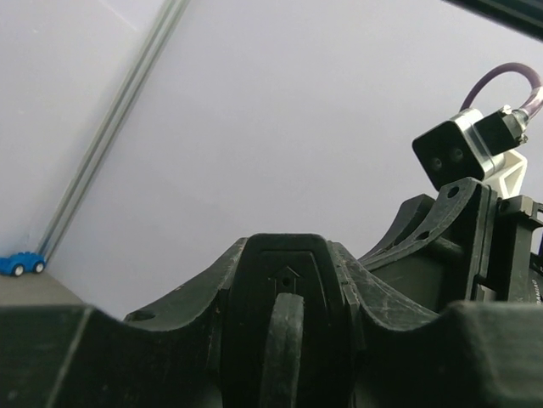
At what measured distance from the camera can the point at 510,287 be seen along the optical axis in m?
0.143

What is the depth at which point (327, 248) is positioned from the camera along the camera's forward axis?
0.336ft

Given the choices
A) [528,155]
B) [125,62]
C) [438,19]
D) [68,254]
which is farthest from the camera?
[68,254]

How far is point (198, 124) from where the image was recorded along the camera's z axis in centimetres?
82.2

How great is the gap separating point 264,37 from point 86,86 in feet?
1.249

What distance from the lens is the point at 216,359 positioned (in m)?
0.086

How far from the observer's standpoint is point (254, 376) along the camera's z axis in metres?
0.090

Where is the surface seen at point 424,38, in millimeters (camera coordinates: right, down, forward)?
(303, -326, 702)

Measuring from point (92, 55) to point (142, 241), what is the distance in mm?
396

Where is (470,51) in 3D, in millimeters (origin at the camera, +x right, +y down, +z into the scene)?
(384, -294, 679)

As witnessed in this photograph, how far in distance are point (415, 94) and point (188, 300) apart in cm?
72.5

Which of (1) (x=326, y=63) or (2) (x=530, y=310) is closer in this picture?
(2) (x=530, y=310)

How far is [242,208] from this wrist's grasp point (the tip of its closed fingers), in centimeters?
63.9

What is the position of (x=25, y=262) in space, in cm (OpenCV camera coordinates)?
(-52.2, 12.4, 80.6)

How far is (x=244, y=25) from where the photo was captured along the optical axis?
804 millimetres

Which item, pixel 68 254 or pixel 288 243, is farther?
pixel 68 254

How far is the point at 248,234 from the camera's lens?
778 mm

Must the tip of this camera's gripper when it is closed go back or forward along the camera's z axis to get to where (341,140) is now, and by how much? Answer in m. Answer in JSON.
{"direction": "forward", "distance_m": 0.587}

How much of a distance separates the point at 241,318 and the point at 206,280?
1.6cm

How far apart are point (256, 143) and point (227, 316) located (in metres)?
0.708

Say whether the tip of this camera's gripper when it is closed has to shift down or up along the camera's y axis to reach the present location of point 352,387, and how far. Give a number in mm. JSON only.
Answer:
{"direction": "down", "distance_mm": 24}

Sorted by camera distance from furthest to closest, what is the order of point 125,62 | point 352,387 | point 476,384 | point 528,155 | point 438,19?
point 125,62 > point 438,19 > point 528,155 > point 352,387 > point 476,384

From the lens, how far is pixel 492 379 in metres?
0.030

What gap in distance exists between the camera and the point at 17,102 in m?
0.668

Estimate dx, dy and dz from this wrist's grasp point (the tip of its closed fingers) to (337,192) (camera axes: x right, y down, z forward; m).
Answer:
(0.127, -0.042, 0.585)

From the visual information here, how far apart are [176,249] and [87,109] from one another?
352 millimetres

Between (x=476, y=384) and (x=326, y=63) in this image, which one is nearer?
(x=476, y=384)
